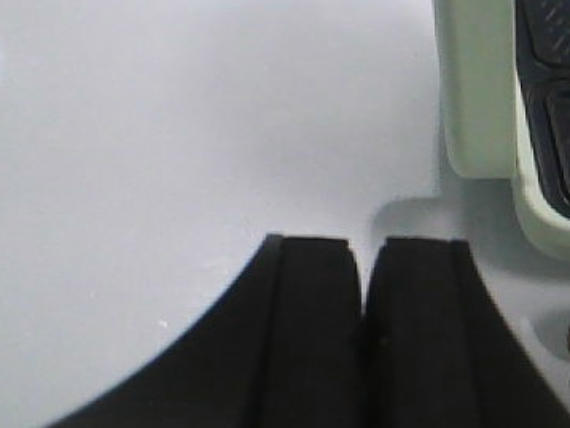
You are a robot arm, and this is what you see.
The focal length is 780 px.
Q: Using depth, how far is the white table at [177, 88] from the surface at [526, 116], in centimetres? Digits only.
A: 25.8
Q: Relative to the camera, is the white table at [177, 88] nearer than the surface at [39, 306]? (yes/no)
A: No.
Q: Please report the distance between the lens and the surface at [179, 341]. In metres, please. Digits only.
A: 0.091
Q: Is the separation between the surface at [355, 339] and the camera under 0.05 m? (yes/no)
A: No.
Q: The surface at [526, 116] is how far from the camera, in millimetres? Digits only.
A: 444
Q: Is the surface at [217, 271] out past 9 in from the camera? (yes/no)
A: Yes.
